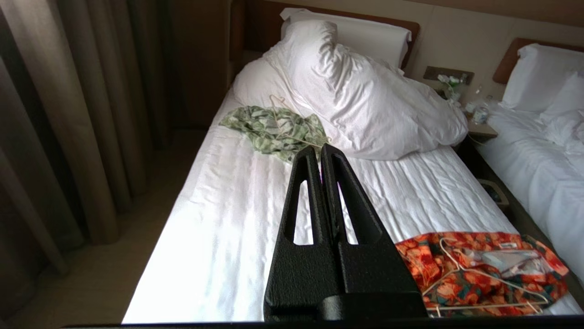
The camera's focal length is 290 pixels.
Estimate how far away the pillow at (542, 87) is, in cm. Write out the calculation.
Actual size ≈ 40.6 cm
Edges: (538, 111), (550, 46)
Apparent size = √((550 - 538)² + (111 - 46)²) = 66 px
Distance from the camera = focal length × actual size / apparent size = 290 × 40.6 / 66 = 178.4 cm
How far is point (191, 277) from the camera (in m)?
0.714
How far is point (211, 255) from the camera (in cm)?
77.2
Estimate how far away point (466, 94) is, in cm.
208.6
